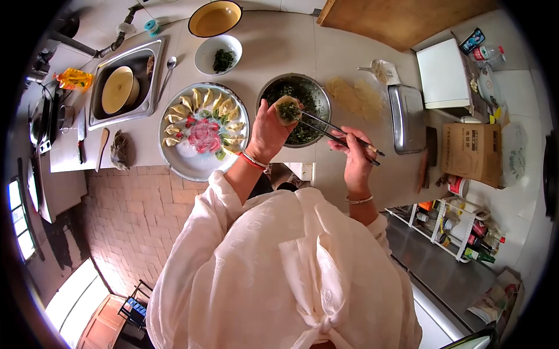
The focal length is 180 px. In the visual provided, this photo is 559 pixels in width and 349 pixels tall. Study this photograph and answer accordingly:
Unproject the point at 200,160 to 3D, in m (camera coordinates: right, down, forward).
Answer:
(-0.272, -0.047, 0.535)

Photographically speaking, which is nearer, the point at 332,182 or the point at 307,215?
the point at 307,215

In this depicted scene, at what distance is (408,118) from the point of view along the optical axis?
22.23 inches

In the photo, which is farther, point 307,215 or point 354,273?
point 307,215

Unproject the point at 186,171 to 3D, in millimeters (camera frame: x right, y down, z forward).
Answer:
(-323, -13, 523)

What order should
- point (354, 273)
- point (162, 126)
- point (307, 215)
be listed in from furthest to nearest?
point (162, 126)
point (307, 215)
point (354, 273)

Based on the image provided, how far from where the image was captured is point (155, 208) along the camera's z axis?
1257mm

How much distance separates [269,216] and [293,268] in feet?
0.285

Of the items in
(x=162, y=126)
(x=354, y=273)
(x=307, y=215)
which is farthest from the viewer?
(x=162, y=126)

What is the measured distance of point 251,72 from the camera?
504 mm

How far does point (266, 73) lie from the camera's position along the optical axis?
19.95 inches

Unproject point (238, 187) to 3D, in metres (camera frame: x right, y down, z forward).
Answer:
(-0.097, 0.025, 0.361)

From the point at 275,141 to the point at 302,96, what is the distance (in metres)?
0.248

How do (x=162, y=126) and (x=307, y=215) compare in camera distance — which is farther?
(x=162, y=126)

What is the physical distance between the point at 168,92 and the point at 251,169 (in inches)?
18.00

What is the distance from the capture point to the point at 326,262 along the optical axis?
0.173m

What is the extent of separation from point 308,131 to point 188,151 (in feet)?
1.286

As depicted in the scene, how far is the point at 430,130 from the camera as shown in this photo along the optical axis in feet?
2.058

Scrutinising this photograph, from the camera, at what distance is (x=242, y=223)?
24.9 centimetres

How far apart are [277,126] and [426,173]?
29.77 inches

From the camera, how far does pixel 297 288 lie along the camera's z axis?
164 millimetres

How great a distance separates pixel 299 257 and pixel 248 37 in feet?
2.263

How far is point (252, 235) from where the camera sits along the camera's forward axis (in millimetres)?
222
